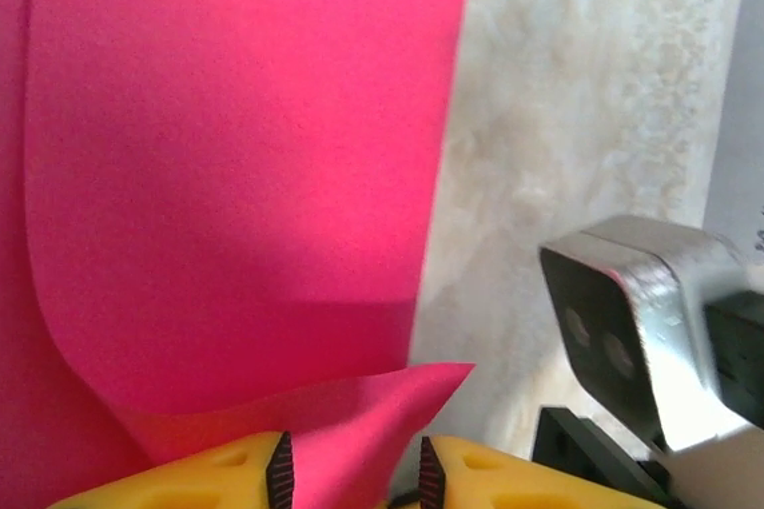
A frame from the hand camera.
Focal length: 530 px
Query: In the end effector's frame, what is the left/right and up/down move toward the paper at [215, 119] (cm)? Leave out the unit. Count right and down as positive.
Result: (-2.4, -5.6)
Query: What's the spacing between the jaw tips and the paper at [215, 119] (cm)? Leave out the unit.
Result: 6.4
